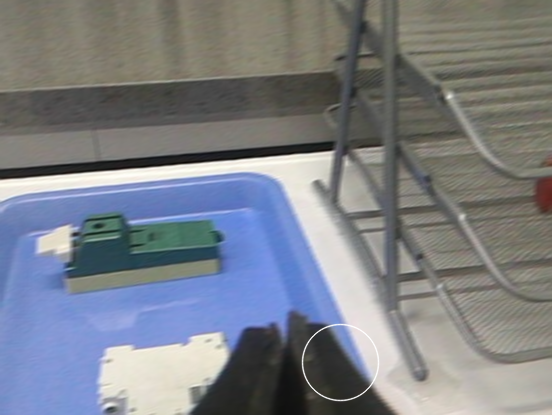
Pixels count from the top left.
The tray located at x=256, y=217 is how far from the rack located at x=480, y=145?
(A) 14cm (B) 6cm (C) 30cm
(C) 30cm
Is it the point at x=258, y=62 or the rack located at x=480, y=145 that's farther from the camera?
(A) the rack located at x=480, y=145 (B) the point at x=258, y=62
(B) the point at x=258, y=62
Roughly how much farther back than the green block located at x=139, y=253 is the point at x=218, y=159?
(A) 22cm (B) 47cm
(A) 22cm
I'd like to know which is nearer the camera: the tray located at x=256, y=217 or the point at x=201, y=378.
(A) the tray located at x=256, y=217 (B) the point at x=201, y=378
(B) the point at x=201, y=378
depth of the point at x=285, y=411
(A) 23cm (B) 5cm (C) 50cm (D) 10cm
(D) 10cm
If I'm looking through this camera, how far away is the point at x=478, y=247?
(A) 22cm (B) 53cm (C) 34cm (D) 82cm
(C) 34cm
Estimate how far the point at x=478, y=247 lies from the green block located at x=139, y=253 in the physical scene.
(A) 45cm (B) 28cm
(B) 28cm
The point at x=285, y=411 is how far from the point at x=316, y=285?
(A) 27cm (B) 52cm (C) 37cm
(C) 37cm
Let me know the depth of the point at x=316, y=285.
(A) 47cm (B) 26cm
(A) 47cm
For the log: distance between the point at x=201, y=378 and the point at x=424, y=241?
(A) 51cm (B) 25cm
(B) 25cm
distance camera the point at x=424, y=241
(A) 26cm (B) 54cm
(B) 54cm
